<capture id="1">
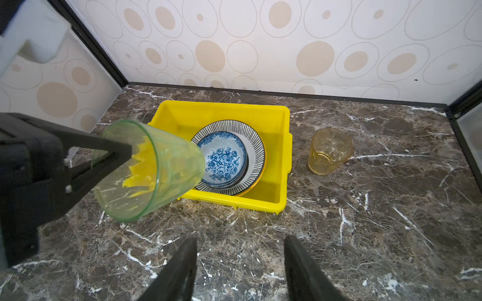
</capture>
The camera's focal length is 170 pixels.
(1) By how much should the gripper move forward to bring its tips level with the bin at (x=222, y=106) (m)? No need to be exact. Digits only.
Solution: 0.40
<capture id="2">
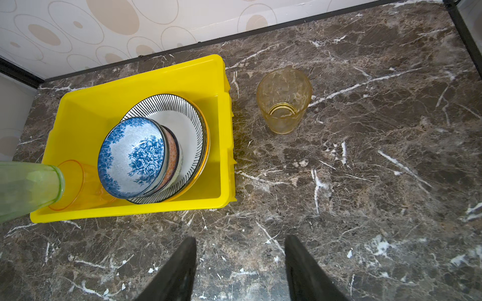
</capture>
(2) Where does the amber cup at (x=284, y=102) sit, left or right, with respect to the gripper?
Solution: right
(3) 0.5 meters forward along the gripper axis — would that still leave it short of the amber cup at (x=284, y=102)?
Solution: nope
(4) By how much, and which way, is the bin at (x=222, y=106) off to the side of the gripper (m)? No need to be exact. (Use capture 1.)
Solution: left 0.05
